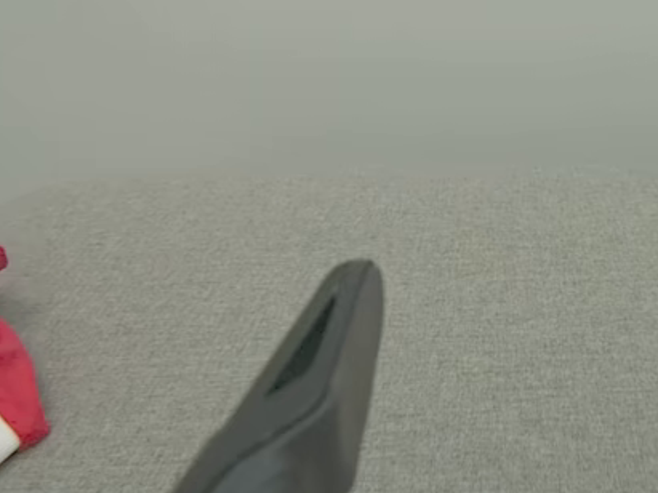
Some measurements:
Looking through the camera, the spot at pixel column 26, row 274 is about 414 millimetres away.
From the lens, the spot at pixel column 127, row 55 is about 805 millimetres away.
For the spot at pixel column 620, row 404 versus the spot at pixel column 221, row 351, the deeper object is the spot at pixel column 221, row 351.
